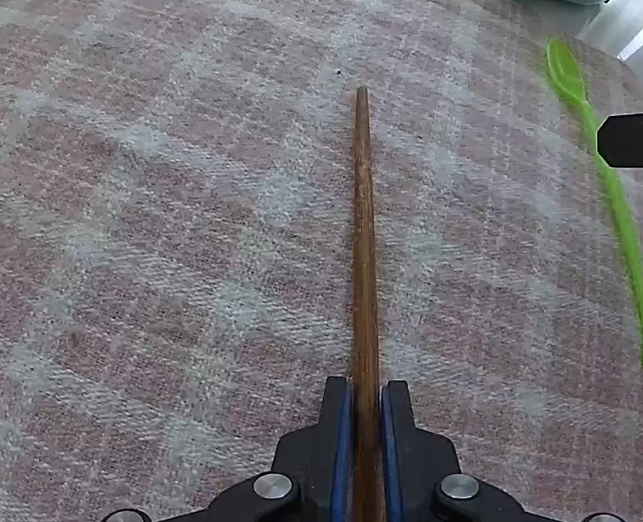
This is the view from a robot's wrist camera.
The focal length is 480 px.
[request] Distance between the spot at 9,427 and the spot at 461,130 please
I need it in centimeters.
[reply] about 18.4 cm
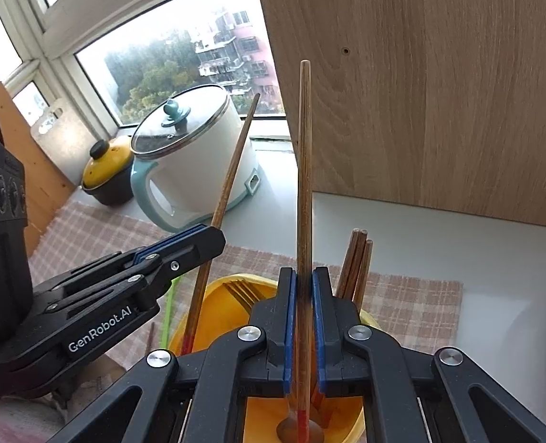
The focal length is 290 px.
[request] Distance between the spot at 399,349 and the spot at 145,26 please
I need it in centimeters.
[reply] about 63.4 cm
